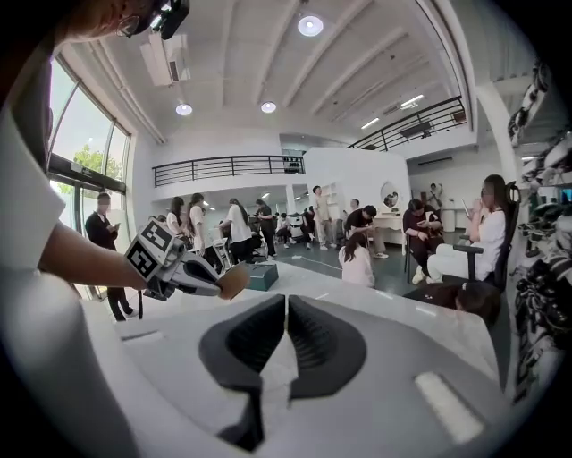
The depth at the spot at <256, 114> is 5.18 metres.
Relative to the camera, the green box @ <264, 275> sits at a depth of 0.59 metres.
The range from the camera to the spot at <382, 139> is 3.93 metres.
Of the spot at <400, 238> and the spot at <313, 274>, the camera is closer to the spot at <313, 274>.
In this image, the depth of the spot at <342, 153> is roughly 3.72 metres.
Between the spot at <254, 241> and the spot at <210, 274>, the one that lies farther from the camera is the spot at <254, 241>.
